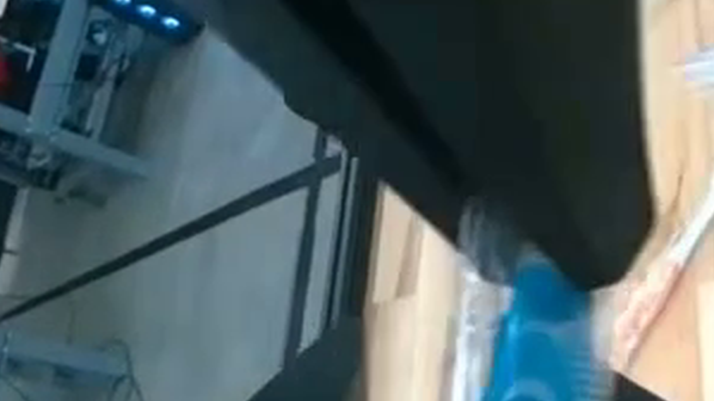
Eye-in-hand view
1. Check whether the spot at pixel (137, 380) lies at a greater depth than the spot at pixel (349, 371). Yes or no?
Yes
2. Given the spot at pixel (58, 139) and the spot at pixel (524, 299), return the one closer to the camera. Answer in a sentence.
The spot at pixel (524, 299) is nearer the lens.
3. Tell me the distance from the camera to the spot at pixel (75, 146). Measure in centimeters. Tell me briefly.
Estimated at 351 centimeters.
4. At what distance from the camera does the spot at pixel (149, 387) appear, in centimeters? Tell me briefly.
Approximately 289 centimeters.
